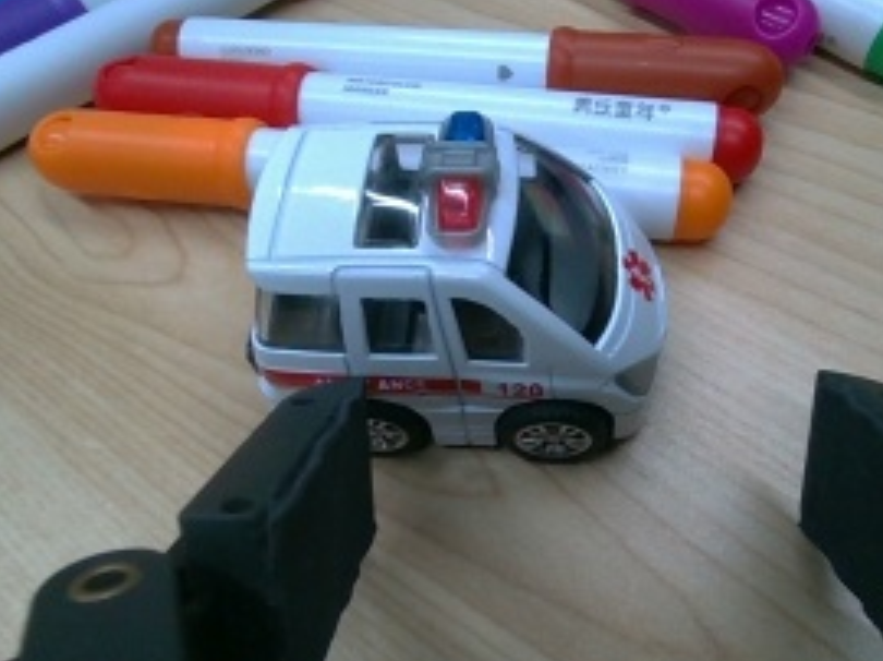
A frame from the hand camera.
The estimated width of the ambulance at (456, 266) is 2.1 in.
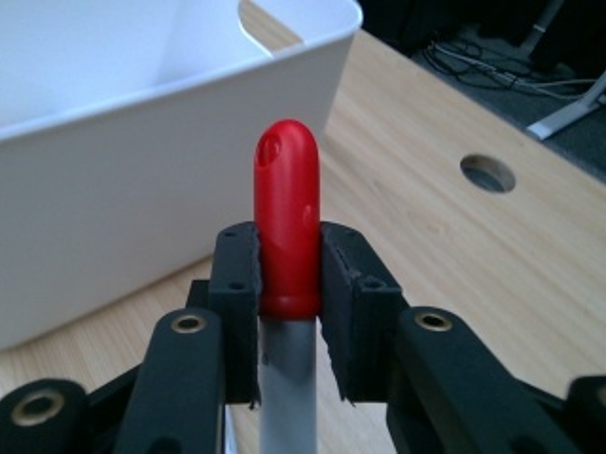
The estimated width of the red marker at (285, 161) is 0.6 in.
